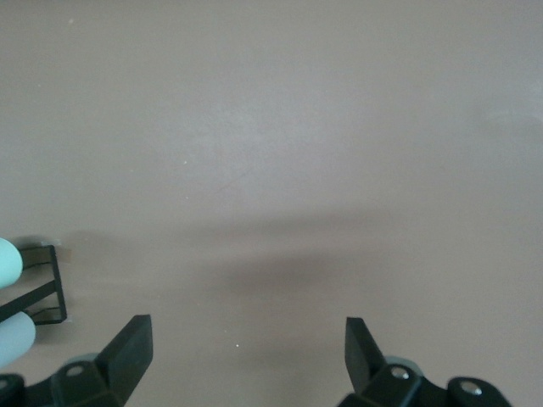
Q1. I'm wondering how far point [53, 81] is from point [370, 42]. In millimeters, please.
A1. Just about 509 millimeters.

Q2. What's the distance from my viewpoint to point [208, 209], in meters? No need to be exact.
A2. Somewhere near 0.54 meters.

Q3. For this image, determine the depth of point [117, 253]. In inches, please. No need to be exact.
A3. It's 22 inches away.

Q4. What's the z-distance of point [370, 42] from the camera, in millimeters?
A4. I'd estimate 525 millimeters.

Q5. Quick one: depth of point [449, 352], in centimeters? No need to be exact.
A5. 59 centimeters, roughly.

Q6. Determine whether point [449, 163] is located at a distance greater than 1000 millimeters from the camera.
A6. no

